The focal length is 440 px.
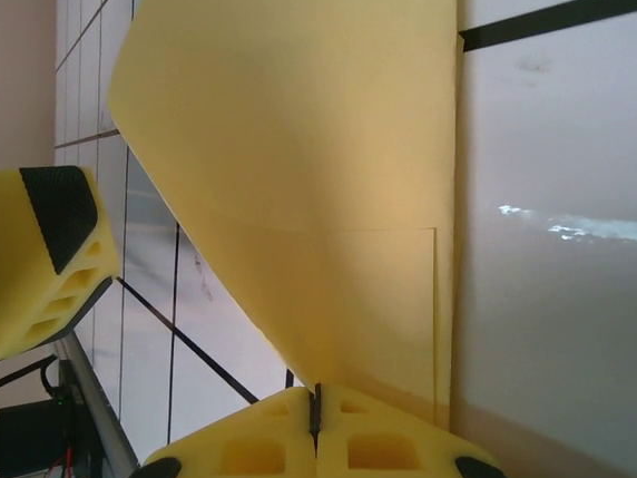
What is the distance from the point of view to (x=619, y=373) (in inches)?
2.42

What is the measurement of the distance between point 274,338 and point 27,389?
690 millimetres

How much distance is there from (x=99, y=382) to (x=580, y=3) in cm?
39.4

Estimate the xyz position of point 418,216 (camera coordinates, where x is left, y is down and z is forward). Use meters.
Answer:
(-0.020, -0.004, 0.090)

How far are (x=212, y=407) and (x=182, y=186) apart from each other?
0.288 feet

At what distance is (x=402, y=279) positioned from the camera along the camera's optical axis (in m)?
0.092

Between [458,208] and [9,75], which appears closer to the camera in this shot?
[458,208]

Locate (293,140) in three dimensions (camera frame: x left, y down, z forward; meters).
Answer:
(0.007, -0.027, 0.124)

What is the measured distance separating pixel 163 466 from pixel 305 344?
0.060 metres

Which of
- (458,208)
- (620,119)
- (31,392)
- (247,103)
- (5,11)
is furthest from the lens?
(31,392)

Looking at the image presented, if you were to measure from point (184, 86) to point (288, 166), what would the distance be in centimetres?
7.1

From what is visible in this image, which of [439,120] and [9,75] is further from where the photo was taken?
[9,75]

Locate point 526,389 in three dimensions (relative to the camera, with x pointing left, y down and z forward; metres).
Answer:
(-0.034, 0.025, 0.072)

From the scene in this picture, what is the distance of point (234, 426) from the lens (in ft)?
0.234

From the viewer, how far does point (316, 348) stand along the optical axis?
0.113 metres

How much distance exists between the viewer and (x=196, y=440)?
6.7 centimetres

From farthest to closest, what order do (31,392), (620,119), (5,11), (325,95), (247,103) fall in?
(31,392) > (5,11) > (247,103) > (325,95) > (620,119)

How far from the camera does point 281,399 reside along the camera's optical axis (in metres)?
0.082

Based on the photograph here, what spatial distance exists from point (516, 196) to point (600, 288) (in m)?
0.019

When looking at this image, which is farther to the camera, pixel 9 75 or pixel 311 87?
pixel 9 75

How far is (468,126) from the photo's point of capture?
0.267ft

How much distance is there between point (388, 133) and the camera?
0.095 m

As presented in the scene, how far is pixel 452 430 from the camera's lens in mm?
84
